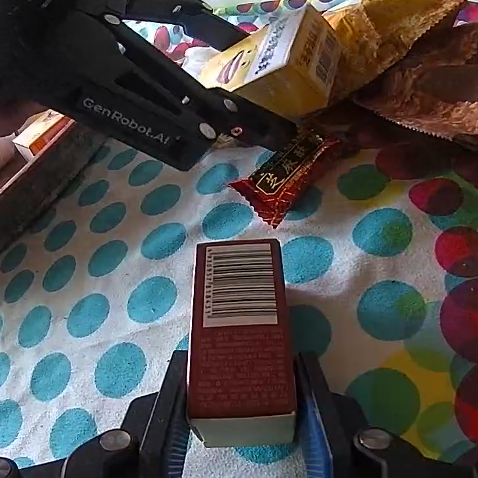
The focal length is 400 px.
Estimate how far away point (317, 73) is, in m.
0.168
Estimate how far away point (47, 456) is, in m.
0.138
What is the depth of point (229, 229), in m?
0.186
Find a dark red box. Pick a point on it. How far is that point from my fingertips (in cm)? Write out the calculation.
Where the fingertips would meet: at (245, 372), depth ~ 12.9 cm
Dark red box: at (239, 333), depth ~ 11.0 cm
Ahead = object depth - fingertip depth = 11.0 - 12.9 = -1.9 cm
Right of the fingertips ~ -0.2 cm
Down from the fingertips ~ -1.7 cm
Distance = sqrt(ahead**2 + right**2 + down**2) = sqrt((-1.9)**2 + (-0.2)**2 + (-1.7)**2) = 2.6 cm
